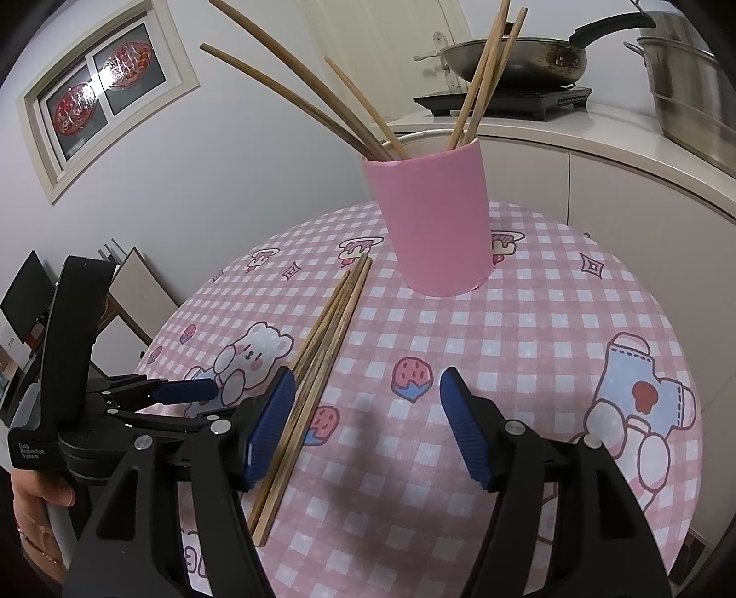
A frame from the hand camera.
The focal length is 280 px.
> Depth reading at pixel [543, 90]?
0.330 m.
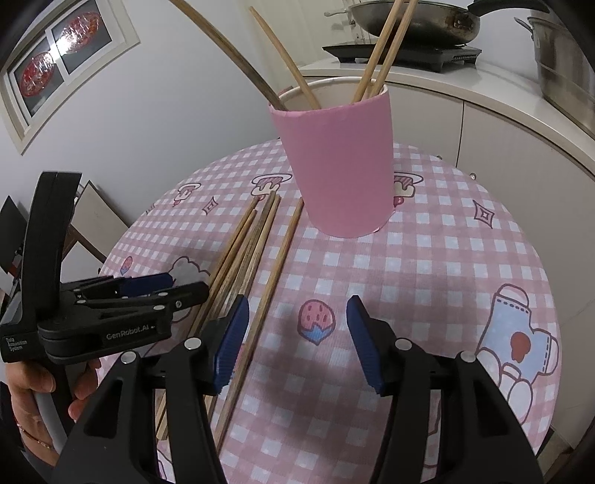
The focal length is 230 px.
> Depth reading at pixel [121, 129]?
0.958 m.
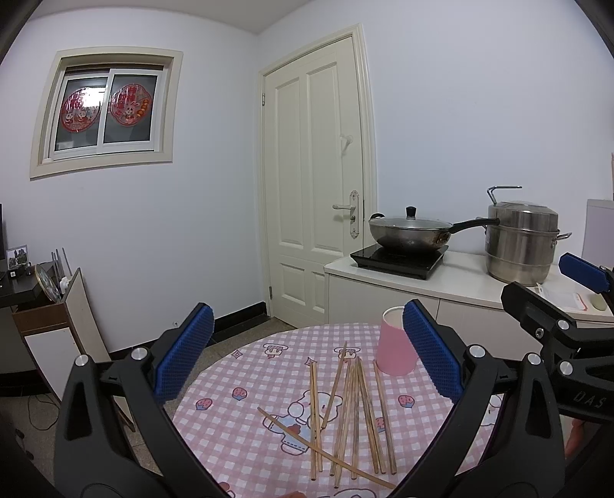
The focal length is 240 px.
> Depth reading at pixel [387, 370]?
0.364 m.
